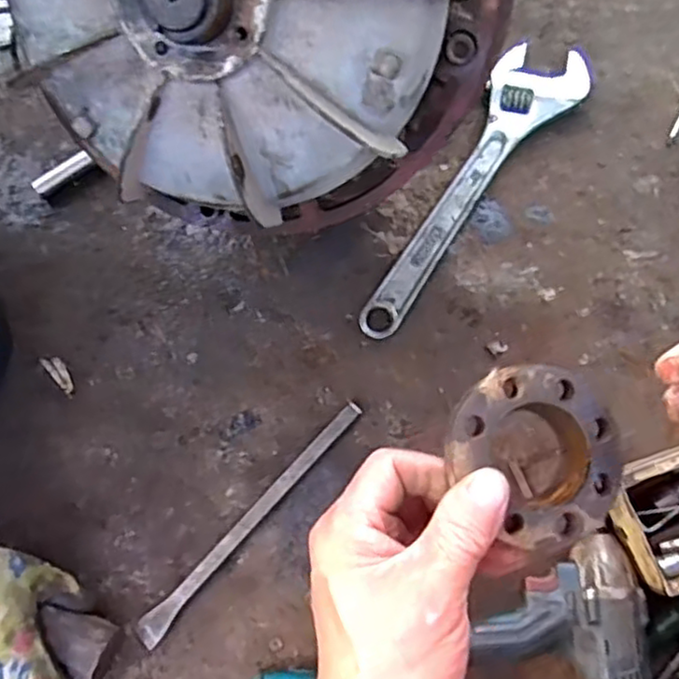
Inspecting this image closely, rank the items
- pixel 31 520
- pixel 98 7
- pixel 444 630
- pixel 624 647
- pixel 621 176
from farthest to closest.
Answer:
1. pixel 621 176
2. pixel 31 520
3. pixel 624 647
4. pixel 98 7
5. pixel 444 630

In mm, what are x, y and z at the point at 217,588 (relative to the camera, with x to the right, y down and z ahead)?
(-110, 225, 615)

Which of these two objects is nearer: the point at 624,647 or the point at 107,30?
the point at 107,30

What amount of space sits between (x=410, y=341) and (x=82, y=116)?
37.2cm

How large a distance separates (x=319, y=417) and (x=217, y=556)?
0.515 ft

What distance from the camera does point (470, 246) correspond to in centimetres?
69.7

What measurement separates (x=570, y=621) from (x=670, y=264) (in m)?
0.360

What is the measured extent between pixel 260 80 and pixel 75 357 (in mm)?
412

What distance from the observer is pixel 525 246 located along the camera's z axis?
0.696 metres

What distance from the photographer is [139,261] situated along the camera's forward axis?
711mm

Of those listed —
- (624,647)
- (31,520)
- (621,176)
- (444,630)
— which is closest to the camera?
(444,630)

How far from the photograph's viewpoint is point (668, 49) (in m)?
0.748

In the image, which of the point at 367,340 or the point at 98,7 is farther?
the point at 367,340

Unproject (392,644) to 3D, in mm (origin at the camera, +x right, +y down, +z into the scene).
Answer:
(20, 113, 252)

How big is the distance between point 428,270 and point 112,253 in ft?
1.077

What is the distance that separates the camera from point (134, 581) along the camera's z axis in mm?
624

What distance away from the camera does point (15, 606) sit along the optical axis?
54.6 centimetres

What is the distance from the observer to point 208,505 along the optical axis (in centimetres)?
64.3

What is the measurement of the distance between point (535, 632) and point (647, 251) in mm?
384

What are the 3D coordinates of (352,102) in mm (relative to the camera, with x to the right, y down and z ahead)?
(7, -134, 387)

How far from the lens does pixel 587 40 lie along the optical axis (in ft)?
2.507

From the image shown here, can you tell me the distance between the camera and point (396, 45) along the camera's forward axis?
0.373m

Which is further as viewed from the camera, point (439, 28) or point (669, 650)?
point (669, 650)
